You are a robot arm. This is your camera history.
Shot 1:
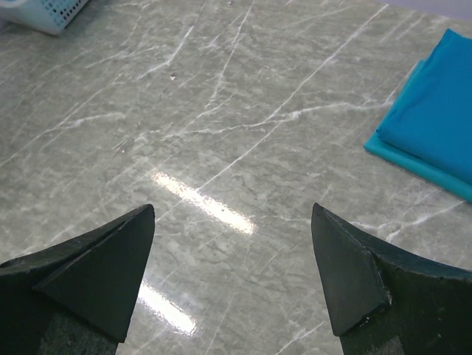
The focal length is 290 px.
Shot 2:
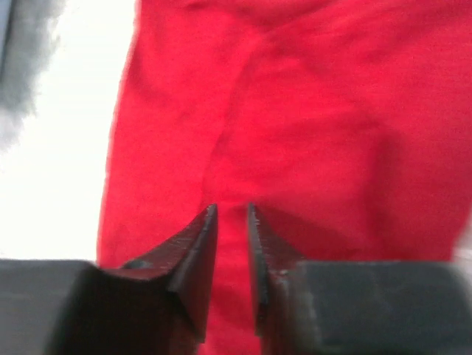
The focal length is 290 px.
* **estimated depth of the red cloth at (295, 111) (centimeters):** 16.9
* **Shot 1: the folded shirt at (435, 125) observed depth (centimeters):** 35.4
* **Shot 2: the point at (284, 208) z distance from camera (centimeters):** 17.9
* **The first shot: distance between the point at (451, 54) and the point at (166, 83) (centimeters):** 43.8
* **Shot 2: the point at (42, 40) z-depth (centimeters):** 28.4
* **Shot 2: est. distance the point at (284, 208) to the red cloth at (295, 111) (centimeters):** 5.8
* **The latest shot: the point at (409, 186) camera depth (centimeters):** 14.9
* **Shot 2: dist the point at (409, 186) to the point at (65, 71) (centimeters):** 30.1
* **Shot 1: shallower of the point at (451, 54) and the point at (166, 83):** point at (451, 54)
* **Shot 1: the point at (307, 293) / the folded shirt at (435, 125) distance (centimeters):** 25.6
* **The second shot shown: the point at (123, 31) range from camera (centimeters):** 23.7
